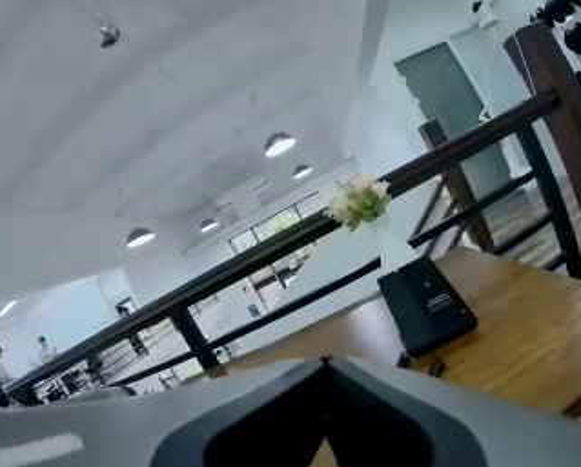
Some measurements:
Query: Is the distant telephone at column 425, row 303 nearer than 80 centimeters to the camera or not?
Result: yes
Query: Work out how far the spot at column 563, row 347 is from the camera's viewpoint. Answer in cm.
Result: approx. 24.8 centimeters
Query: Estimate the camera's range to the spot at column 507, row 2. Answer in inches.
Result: approx. 85.8 inches
